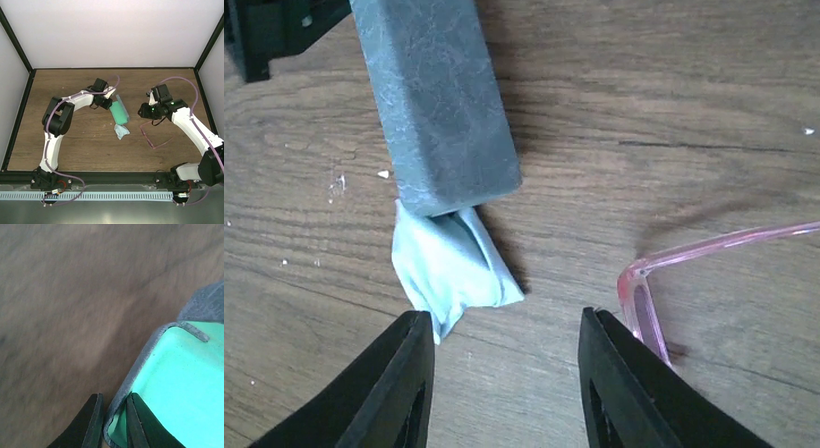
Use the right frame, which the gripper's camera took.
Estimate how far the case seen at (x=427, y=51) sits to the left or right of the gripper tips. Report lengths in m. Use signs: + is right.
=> -0.035
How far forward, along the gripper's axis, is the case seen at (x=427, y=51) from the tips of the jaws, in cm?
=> 12.7
